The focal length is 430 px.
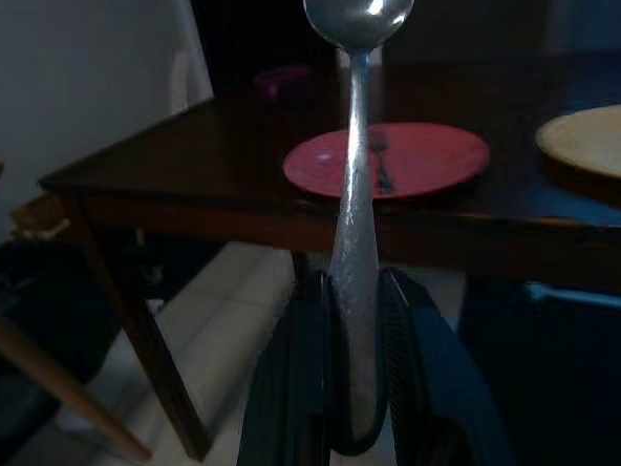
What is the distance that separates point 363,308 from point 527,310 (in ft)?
3.450

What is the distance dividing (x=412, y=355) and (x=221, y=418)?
3.261 ft

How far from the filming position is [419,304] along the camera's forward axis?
84mm

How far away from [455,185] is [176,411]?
70.4 cm

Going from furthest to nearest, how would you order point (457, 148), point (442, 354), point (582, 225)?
point (457, 148) → point (582, 225) → point (442, 354)

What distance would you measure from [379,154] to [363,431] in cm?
44.3

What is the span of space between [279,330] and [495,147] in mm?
455

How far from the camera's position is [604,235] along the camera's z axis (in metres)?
0.323

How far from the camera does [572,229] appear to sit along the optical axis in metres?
0.331

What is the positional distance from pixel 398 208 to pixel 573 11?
30.23 inches

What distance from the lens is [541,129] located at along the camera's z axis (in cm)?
47.6

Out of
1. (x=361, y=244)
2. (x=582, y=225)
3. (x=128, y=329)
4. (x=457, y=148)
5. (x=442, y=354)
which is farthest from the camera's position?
(x=128, y=329)

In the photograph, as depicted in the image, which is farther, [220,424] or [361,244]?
[220,424]

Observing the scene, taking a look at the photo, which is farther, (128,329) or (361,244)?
(128,329)

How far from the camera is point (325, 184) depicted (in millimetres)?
446

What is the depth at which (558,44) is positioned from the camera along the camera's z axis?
34.55 inches

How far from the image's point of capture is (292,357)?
0.073 meters

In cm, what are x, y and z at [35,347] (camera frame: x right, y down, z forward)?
(-51.4, 21.4, 78.9)

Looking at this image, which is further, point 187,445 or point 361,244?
point 187,445

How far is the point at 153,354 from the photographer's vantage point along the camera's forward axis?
2.516 feet

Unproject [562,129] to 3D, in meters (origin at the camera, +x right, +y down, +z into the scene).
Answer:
(0.267, -0.110, 0.451)

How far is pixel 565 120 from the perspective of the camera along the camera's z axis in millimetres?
464

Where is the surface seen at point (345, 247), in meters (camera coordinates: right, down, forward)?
(0.009, 0.004, 0.108)
